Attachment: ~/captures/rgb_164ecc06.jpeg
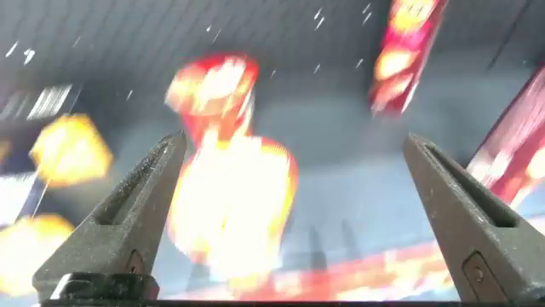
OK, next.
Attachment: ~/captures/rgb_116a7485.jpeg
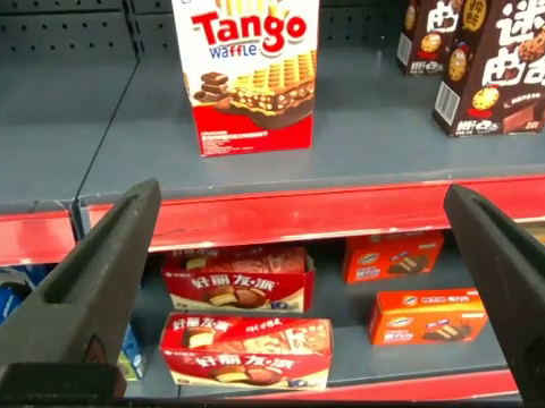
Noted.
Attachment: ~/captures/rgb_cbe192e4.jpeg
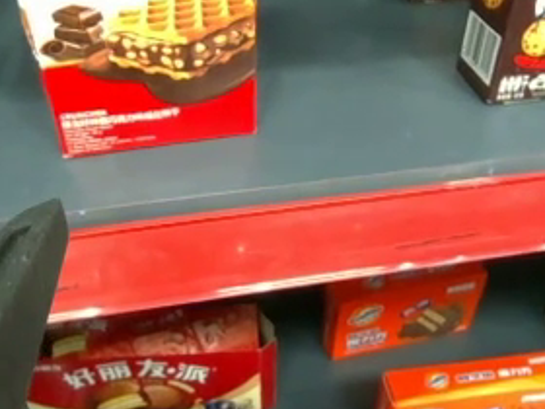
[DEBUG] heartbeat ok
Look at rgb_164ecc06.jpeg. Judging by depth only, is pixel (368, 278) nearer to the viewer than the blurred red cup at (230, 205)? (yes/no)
No
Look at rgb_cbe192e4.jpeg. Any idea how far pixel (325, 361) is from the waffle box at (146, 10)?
0.480 metres
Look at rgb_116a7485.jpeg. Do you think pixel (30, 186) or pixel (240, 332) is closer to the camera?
Pixel (30, 186)
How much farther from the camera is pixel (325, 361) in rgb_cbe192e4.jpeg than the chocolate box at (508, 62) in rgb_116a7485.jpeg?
0.392 metres
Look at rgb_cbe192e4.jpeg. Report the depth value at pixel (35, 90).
0.360 metres
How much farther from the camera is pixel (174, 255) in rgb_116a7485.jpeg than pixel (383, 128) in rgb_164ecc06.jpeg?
0.228 metres
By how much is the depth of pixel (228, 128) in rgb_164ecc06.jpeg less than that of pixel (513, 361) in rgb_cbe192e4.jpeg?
0.262 metres
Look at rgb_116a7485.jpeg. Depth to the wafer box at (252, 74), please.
0.293 metres
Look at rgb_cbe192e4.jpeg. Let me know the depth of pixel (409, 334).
0.691 metres
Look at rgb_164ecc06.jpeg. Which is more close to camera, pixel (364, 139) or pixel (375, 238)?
Pixel (375, 238)
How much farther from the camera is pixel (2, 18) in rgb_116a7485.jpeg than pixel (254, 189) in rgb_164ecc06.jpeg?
0.292 metres
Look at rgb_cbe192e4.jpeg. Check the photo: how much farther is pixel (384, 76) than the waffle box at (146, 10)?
0.080 metres
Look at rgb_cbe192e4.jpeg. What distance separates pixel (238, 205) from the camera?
0.293 metres
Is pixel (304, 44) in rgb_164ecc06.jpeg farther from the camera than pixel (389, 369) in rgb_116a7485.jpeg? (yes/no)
No
